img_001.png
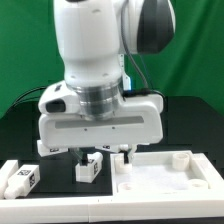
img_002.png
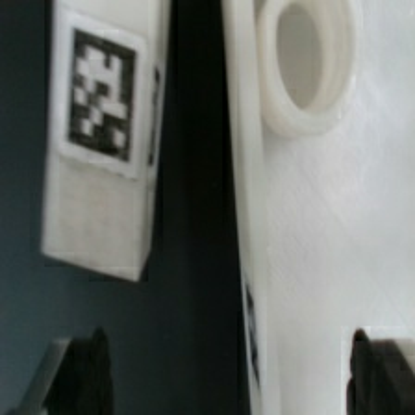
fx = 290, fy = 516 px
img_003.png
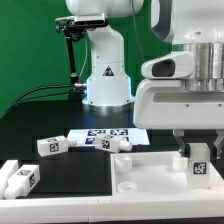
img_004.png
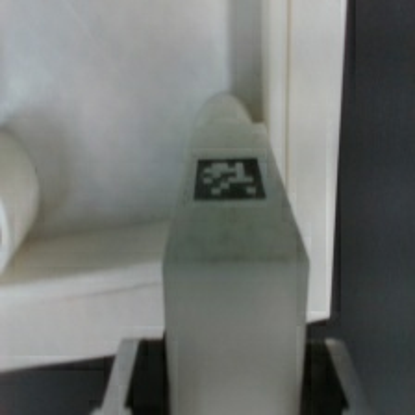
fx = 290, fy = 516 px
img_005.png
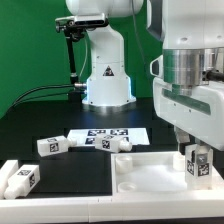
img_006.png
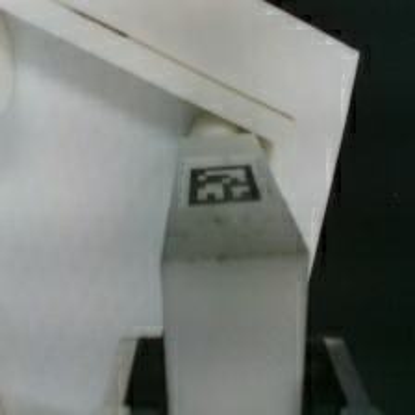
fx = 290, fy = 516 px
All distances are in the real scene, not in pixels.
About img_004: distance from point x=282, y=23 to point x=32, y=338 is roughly 15 centimeters
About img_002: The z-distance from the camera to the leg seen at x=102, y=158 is 9 centimeters.
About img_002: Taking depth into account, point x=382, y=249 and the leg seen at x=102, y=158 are 12 centimeters apart.
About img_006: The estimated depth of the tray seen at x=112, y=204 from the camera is 16 centimeters.
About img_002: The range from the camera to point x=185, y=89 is 12 centimeters.
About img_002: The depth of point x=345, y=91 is 10 centimeters.
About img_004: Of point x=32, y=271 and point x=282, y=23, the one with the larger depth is point x=32, y=271.
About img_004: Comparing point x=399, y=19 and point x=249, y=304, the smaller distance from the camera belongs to point x=249, y=304.
